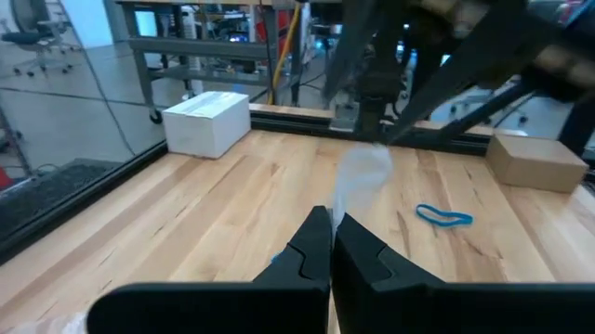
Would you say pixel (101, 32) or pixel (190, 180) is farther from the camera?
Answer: Pixel (101, 32)
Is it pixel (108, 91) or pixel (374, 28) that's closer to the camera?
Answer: Pixel (374, 28)
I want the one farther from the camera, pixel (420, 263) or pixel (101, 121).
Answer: Pixel (101, 121)
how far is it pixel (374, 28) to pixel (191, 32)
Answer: 3.17 m
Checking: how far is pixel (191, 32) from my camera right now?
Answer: 2.87 m
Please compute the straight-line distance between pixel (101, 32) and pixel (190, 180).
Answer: 5.83 m
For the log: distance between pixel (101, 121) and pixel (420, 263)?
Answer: 3.20 m
